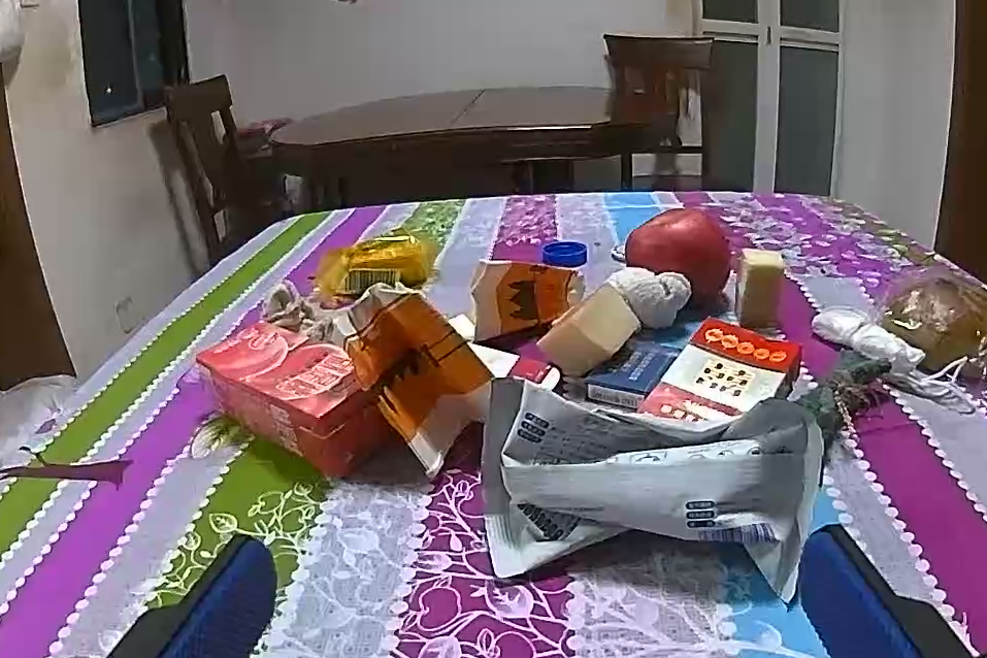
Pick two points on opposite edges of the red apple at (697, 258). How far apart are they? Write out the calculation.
Actual size ≈ 7.3 cm
Opposite edges: (644, 223), (728, 279)
Size in the image = √((728 - 644)² + (279 - 223)²) = 101 px
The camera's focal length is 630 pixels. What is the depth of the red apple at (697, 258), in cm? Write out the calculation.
Distance from the camera = focal length × actual size / size in the image = 630 × 7.3 / 101 = 45.5 cm
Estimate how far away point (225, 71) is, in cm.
220.9
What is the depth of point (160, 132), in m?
1.774
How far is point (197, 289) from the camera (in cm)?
56.8
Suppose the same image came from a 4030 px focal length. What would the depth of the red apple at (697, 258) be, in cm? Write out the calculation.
Distance from the camera = focal length × actual size / size in the image = 4030 × 7.3 / 101 = 291.3 cm
